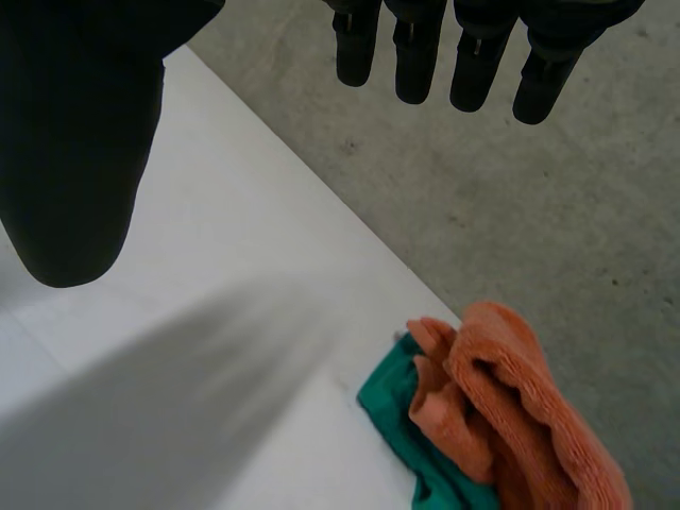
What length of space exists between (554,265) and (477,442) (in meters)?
0.438

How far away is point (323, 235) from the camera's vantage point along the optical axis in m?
0.533

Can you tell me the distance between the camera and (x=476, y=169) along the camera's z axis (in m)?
0.634

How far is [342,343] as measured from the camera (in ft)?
1.254

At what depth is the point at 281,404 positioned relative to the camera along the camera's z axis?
278 millimetres

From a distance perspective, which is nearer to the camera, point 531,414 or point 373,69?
point 531,414

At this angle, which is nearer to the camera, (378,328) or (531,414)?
(531,414)

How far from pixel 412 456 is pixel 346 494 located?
7.0 cm

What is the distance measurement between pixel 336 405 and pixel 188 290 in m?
0.138

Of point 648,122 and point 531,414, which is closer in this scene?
point 531,414

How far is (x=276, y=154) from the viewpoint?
0.636m

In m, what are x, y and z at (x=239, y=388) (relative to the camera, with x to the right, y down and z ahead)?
(-0.061, 0.086, 0.263)

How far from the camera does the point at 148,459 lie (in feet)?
0.640

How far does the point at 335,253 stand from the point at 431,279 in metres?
0.241

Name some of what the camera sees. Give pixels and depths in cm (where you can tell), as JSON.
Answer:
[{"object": "smooth green cloth", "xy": [414, 426]}, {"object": "fluffy orange towel", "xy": [510, 415], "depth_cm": 24.3}]

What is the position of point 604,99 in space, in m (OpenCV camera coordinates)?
(0.364, -0.207, 0.564)

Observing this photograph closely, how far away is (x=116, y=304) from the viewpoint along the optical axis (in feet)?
0.799

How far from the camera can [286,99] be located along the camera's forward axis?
0.695m
